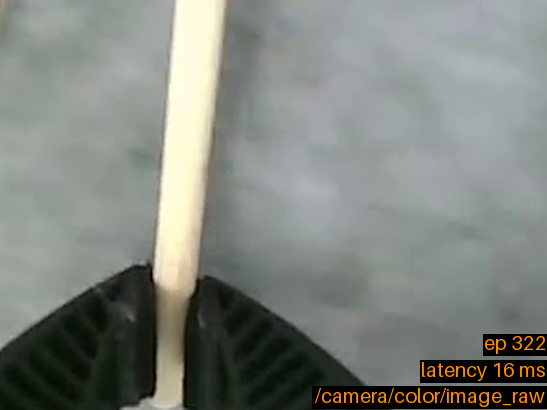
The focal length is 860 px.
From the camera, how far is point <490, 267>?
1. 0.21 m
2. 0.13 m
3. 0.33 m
2. 0.13 m
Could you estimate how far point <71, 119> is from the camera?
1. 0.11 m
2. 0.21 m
1. 0.11 m
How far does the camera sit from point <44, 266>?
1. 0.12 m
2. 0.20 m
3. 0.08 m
1. 0.12 m
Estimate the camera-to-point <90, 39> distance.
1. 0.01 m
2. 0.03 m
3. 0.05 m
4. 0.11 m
4. 0.11 m
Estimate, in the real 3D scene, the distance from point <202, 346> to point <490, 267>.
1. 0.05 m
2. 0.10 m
1. 0.05 m
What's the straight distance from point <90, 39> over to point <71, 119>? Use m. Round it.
0.01 m.
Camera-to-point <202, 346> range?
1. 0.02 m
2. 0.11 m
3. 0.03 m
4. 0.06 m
2. 0.11 m
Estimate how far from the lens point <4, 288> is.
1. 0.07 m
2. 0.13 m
2. 0.13 m
